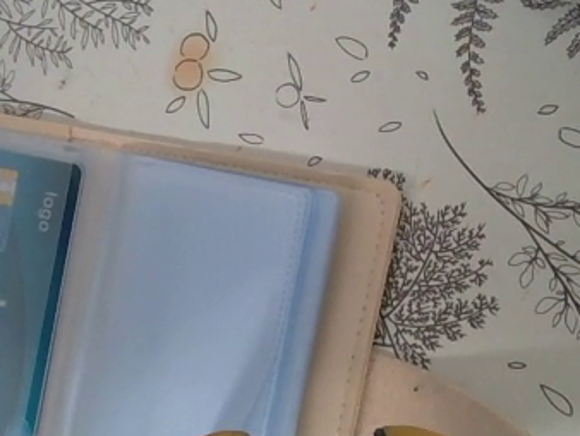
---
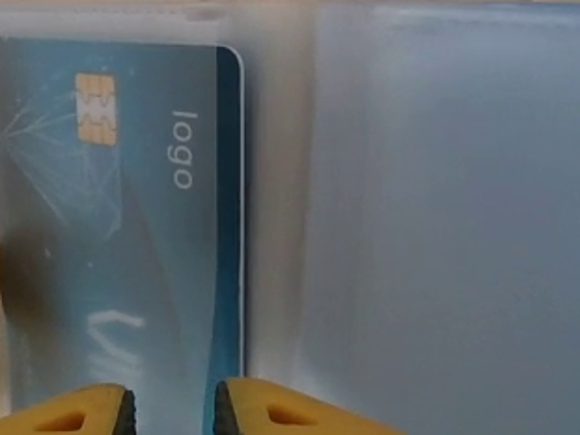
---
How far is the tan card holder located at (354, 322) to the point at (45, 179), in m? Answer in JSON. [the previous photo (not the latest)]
{"estimate_m": 0.10}

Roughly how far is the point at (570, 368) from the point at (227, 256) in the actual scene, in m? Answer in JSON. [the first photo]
{"estimate_m": 0.09}

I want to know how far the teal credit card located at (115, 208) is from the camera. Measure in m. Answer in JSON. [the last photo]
{"estimate_m": 0.11}

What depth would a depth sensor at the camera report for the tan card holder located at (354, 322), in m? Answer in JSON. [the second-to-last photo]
{"estimate_m": 0.17}

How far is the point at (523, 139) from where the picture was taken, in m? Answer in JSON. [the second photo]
{"estimate_m": 0.09}

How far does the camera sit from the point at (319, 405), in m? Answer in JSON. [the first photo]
{"estimate_m": 0.17}

